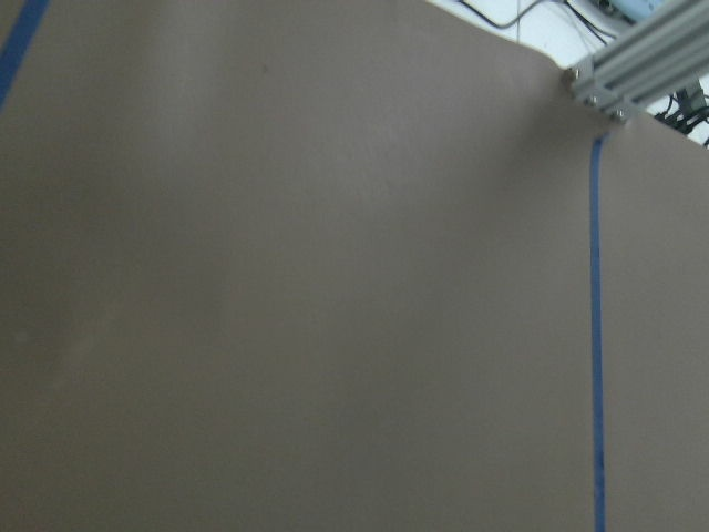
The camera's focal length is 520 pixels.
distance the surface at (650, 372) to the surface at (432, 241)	21.1 cm
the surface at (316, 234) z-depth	29.3 cm
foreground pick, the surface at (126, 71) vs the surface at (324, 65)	the surface at (126, 71)
